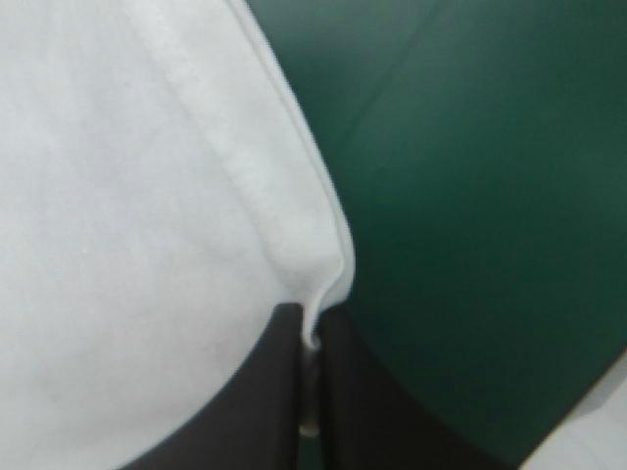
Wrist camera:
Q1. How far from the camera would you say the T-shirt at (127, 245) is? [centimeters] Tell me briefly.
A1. The estimated depth of the T-shirt at (127, 245) from the camera is 11.4cm.

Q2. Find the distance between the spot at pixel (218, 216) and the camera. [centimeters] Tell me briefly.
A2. Looking through the camera, the spot at pixel (218, 216) is about 11.2cm away.

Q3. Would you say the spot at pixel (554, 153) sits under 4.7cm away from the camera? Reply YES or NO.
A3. NO.

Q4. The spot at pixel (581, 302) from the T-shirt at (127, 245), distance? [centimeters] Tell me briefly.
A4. The distance separating the spot at pixel (581, 302) and the T-shirt at (127, 245) is roughly 11.0cm.

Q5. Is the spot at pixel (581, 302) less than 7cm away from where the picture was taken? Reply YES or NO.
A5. NO.

